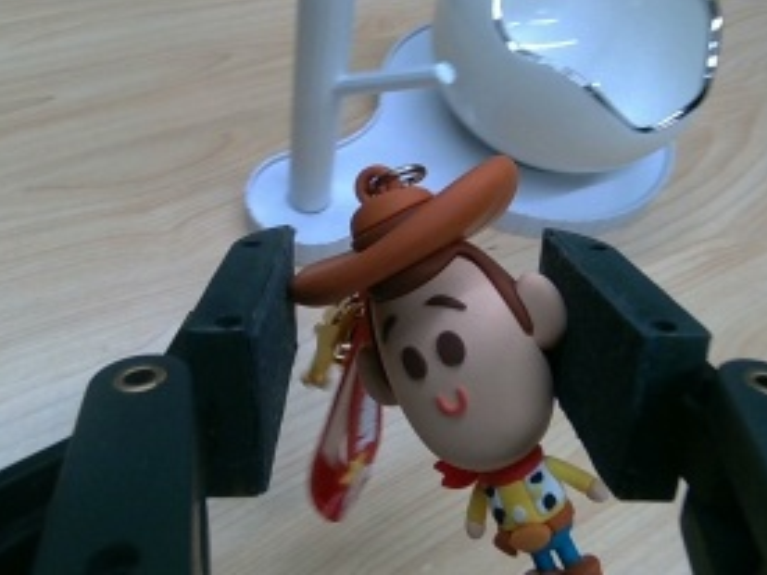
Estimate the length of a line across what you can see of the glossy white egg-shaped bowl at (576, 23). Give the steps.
True span ≈ 13.8 cm
Edge pixels: (434, 40), (718, 40)
Span in the image = 718 − 434 = 284 px
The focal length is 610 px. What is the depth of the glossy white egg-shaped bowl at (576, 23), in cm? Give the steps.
Depth = focal length × true span / span in the image = 610 × 13.8 / 284 = 29.6 cm
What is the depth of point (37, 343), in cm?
23.5
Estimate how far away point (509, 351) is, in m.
0.085
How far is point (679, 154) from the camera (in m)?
0.354
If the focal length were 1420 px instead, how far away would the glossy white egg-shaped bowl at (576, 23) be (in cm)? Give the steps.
Depth = focal length × true span / span in the image = 1420 × 13.8 / 284 = 69.0 cm
